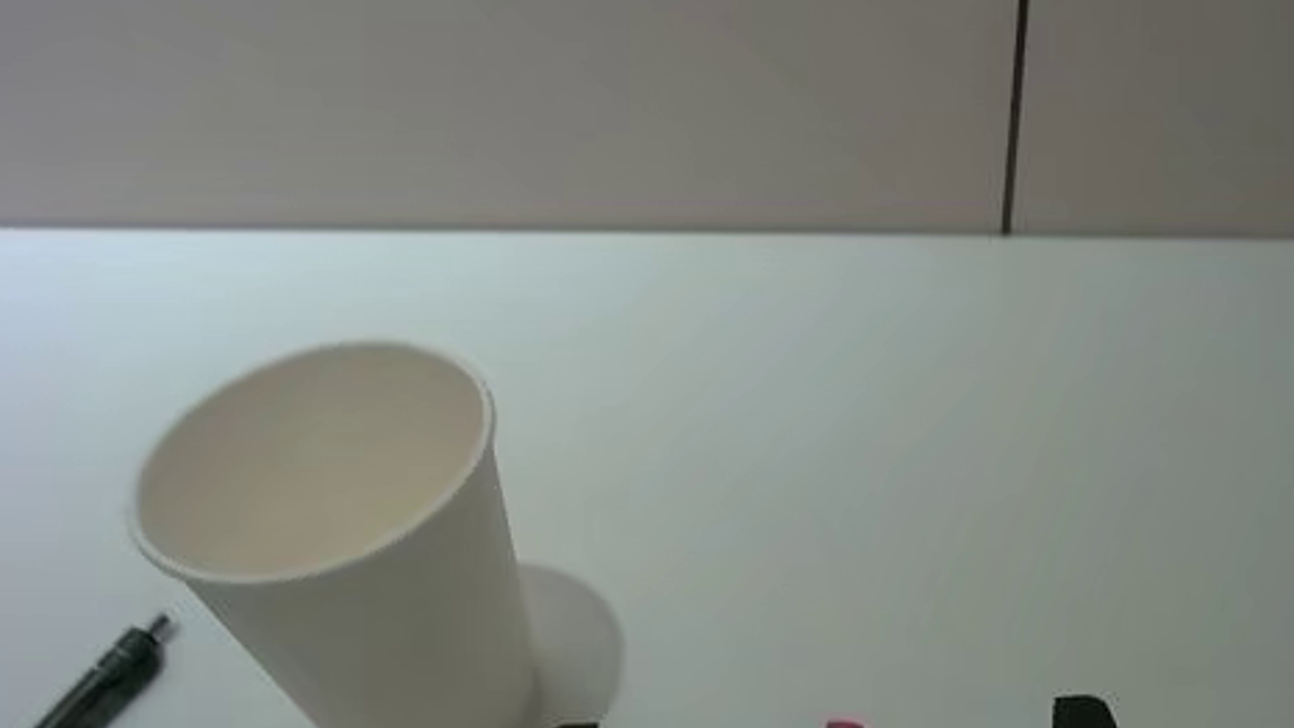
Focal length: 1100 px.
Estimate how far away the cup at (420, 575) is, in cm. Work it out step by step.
True size ≈ 12.5 cm
Edge pixels: (232, 384), (532, 688)
Size in the image = sqrt((532 - 232)^2 + (688 - 384)^2) = 427 px
Depth = focal length * true size / size in the image = 1100 * 12.5 / 427 = 32.2 cm
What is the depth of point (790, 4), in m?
0.463
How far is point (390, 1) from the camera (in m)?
0.481
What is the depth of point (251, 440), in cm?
29.7
